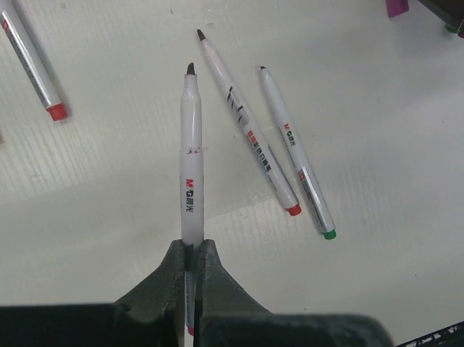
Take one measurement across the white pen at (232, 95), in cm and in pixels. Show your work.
True span ≈ 13.5 cm
Edge pixels: (198, 30), (296, 215)
Span in the image = sqrt((296 - 198)^2 + (215 - 30)^2) = 209 px
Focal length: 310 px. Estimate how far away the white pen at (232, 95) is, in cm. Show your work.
Depth = focal length * true span / span in the image = 310 * 13.5 / 209 = 20.0 cm
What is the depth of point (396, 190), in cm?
23.3
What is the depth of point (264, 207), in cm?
21.9
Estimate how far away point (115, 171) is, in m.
0.197
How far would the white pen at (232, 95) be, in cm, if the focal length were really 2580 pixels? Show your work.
Depth = focal length * true span / span in the image = 2580 * 13.5 / 209 = 166.7 cm
